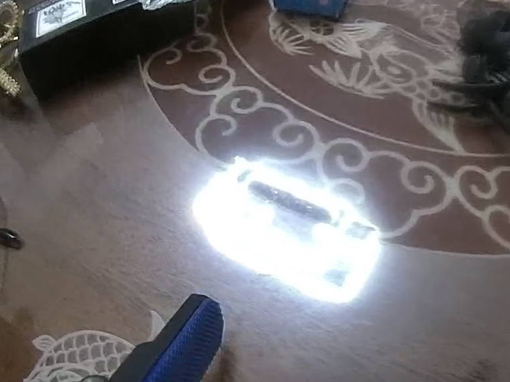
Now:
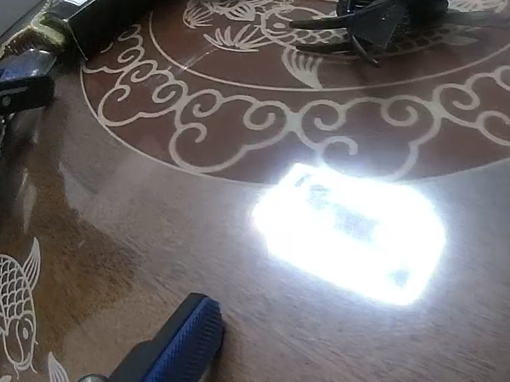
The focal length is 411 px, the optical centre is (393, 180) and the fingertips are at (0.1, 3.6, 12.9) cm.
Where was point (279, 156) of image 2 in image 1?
[452, 224]
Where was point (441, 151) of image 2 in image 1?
out of view
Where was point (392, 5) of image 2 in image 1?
out of view
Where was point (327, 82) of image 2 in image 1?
[467, 145]
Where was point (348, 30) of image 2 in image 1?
[484, 97]
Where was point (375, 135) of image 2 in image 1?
out of view
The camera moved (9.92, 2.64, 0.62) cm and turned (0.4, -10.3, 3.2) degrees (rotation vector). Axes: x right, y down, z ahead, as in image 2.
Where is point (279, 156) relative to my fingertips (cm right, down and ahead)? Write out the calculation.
Same point in image 1: (452, 224)
Lens distortion: small
With the camera's turn undone = (452, 224) rotated by (-0.4, 10.3, -3.2) degrees = (533, 223)
Disparity in x = 533 − 279 = 254 px
Pixels from centre = 533 − 393 = 140 px
Depth = (focal length × move right − pixels from centre × move ahead) ÷ disparity = (411 × 9.92 − 140 × 0.62) ÷ 254 = (4077.12 − 86.8) ÷ 254 = 3990.32 ÷ 254 = 15.7 cm
Right of the camera ≈ -4.5 cm
Down from the camera ≈ -1.0 cm
From the fingertips = (right, down, depth) − fingertips = (-4.5, -1.0, 15.7) − (0.1, 3.6, 12.9) = (-4.6, -4.6, 2.8) cm
Between the fingers? no
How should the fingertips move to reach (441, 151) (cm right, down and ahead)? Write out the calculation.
Same point in image 1: out of view, so can't triangulate
Depth by eye ≈ 15.7 cm
Right of the camera = (x − centre x) × depth ÷ focal length = (441 − 393) × 15.7 ÷ 411 = 1.8 cm
Down from the camera = (y − centre y) × depth ÷ focal length = (151 − 180) × 15.7 ÷ 411 = -1.1 cm
From the fingertips = (right, down, depth) − fingertips = (1.8, -1.1, 15.7) − (0.1, 3.6, 12.9) = (1.7, -4.7, 2.8) cm
Between the fingers? no
